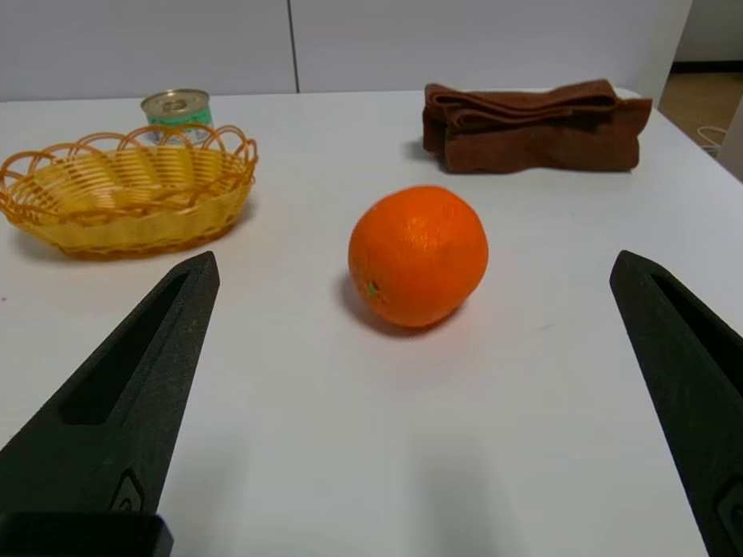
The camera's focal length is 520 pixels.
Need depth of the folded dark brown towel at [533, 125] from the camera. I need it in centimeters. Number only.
42.3

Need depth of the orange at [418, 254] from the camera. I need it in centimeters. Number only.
25.5

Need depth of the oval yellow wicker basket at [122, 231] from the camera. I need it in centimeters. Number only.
34.1

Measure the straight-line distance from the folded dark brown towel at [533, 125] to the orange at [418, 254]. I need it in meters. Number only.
0.233

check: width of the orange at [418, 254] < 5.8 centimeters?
no

